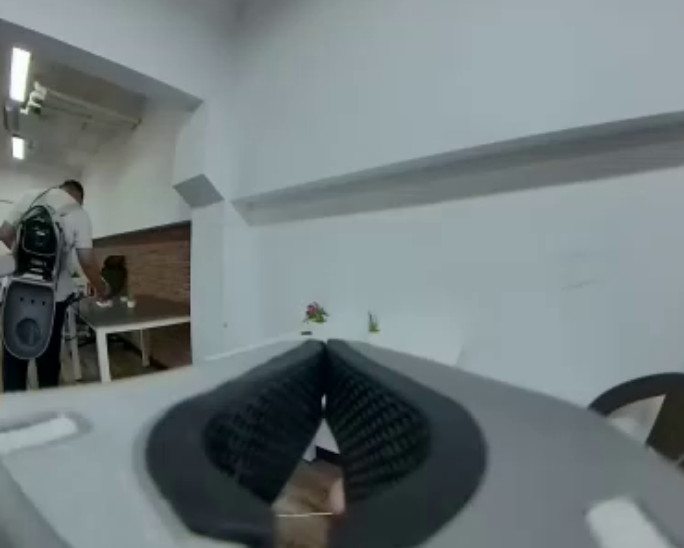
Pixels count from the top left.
Query: Give the 3D distance separating the spot at (453, 276) and the spot at (514, 165). Reply in plain English.
Result: Approximately 0.515 m.
Query: Any idea how far the spot at (207, 343) is from the spot at (374, 54)? Reply in plain English.
Result: 1.939 m
Query: Is the spot at (485, 210) nearer to the camera than the spot at (280, 297), or the other way round? Reply in plain English.
Result: Pretty sure it's the spot at (485, 210).
Query: Let me check the distance from the spot at (485, 210) to the spot at (280, 297). Reply in plain English.
Result: Roughly 1.174 m.
Query: Camera-to-spot at (514, 165) range? Reply in plain English.
Result: About 0.962 m.
Query: distance camera the spot at (211, 271)
Reply in plain English.
Result: Close to 1.677 m.
Query: Depth estimate for the spot at (453, 276), please. Reply in plain English.
Result: 1.139 m.
Query: The spot at (374, 54) — depth? Reply in plain English.
Result: Roughly 1.036 m.
